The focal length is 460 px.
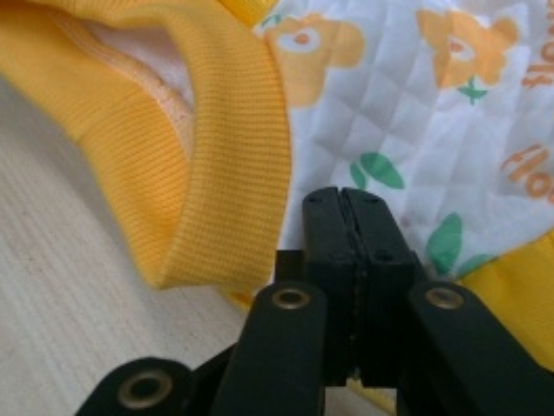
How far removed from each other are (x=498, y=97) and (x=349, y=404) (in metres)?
0.072

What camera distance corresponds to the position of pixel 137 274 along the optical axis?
0.127 m

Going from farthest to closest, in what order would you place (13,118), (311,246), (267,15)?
(13,118) > (267,15) > (311,246)

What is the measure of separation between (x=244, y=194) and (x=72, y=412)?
0.245 feet

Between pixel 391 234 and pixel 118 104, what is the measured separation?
0.206 feet

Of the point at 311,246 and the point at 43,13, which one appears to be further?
the point at 43,13

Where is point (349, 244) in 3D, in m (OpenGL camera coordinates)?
(0.012, -0.006, -0.077)

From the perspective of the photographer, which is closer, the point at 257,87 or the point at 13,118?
the point at 257,87

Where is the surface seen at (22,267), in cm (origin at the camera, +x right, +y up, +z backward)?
(-7.2, -1.7, -13.3)

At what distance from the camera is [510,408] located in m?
0.048

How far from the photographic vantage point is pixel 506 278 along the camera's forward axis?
0.294ft

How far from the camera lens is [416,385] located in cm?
6.8

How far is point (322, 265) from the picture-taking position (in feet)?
0.239

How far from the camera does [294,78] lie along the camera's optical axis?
0.089m

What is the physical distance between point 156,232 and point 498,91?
78 millimetres

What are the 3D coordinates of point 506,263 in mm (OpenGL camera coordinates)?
(47, -11, -90)

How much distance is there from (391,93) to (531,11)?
3.9cm

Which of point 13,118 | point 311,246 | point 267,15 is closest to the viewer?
point 311,246

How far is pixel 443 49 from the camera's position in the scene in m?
0.100

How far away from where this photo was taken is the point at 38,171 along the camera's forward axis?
5.74 inches

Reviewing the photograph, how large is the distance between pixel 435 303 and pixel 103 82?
0.082m

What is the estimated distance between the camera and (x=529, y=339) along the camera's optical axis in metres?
0.086

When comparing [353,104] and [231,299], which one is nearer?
[353,104]
